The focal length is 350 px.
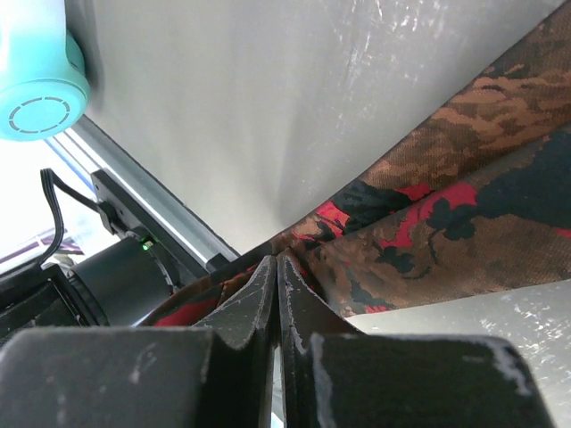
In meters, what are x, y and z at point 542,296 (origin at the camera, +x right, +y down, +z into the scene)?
(0.073, 0.023, 0.098)

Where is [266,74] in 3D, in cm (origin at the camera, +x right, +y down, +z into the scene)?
(-0.7, -5.2, 12.8)

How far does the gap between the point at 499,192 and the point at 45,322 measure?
0.246m

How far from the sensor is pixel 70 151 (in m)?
0.355

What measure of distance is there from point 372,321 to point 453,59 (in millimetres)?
110

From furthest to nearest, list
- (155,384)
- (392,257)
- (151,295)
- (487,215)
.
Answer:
1. (151,295)
2. (392,257)
3. (487,215)
4. (155,384)

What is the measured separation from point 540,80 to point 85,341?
90 mm

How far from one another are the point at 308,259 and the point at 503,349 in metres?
0.120

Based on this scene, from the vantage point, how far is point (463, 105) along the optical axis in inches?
3.26

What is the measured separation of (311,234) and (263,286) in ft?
0.148

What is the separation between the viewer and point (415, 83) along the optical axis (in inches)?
3.68

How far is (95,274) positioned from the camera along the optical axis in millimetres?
249

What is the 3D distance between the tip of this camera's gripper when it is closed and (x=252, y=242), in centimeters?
4.8

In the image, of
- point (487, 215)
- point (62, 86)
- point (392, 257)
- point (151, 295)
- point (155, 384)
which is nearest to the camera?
point (155, 384)

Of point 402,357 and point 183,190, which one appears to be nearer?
point 402,357

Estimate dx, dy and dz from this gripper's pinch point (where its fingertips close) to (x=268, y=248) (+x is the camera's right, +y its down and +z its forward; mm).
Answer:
(-4, -6, 9)

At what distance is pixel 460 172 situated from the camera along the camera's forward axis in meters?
0.091

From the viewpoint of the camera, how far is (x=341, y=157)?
0.403 ft

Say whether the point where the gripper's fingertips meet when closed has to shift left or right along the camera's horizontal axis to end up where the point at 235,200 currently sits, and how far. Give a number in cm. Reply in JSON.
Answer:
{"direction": "left", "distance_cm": 2.2}

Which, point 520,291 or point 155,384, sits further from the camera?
point 520,291

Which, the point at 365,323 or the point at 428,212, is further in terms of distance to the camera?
the point at 365,323

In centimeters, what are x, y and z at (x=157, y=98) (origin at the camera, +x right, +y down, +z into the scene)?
(-6.9, -6.4, 18.9)

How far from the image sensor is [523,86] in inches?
2.87

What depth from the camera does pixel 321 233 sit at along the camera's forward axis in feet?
0.464

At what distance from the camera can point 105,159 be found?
29.8 cm

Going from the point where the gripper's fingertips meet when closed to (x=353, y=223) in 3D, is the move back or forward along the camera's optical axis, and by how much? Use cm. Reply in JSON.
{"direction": "back", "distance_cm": 2.2}
